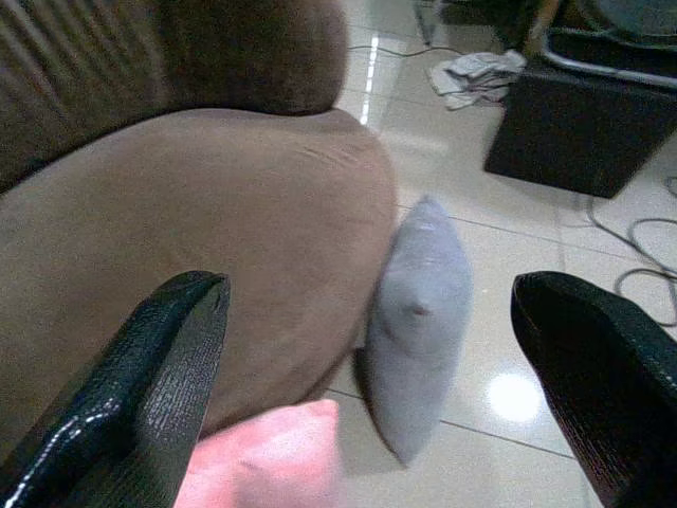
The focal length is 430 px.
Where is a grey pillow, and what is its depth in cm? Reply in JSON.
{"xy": [418, 319], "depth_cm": 53.0}
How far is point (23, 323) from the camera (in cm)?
47.2
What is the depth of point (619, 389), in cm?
6.7
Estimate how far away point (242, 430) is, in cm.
46.8
